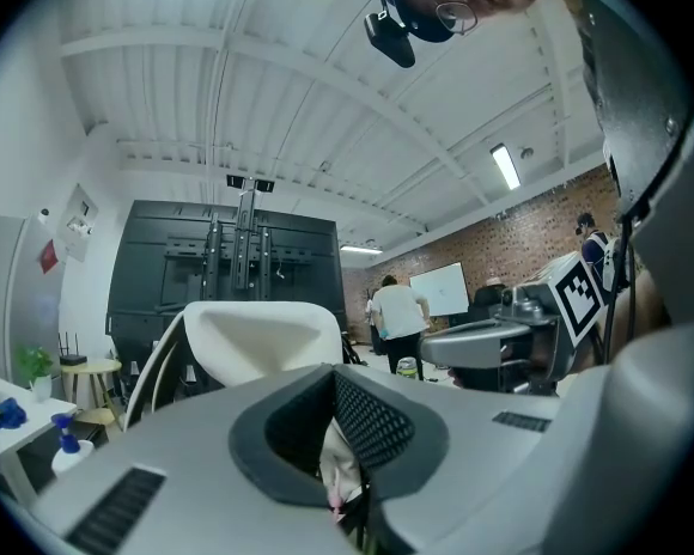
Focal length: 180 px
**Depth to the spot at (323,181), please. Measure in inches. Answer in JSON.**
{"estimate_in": 103.7}

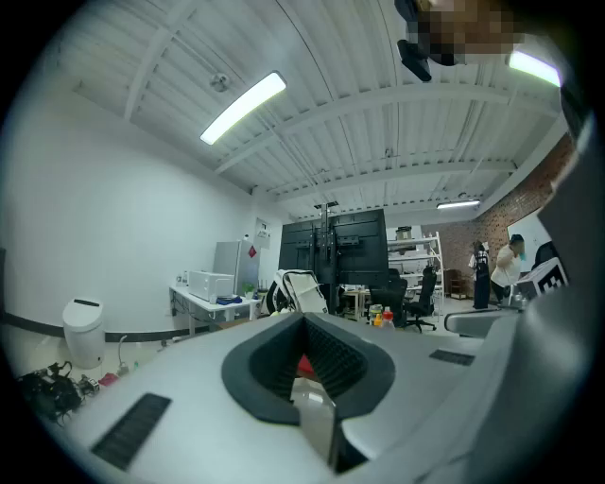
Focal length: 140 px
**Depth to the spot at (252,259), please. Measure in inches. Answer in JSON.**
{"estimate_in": 91.0}

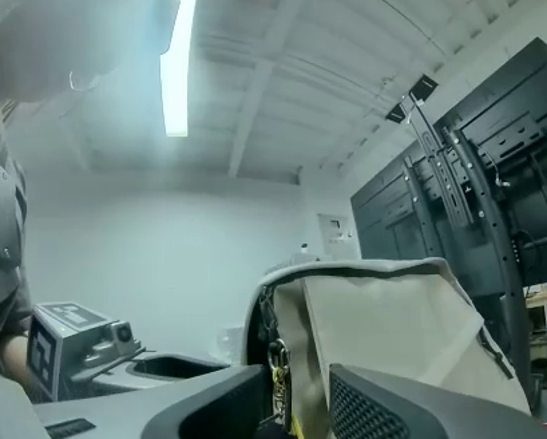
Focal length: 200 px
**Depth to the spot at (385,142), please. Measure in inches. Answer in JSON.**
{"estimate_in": 94.6}

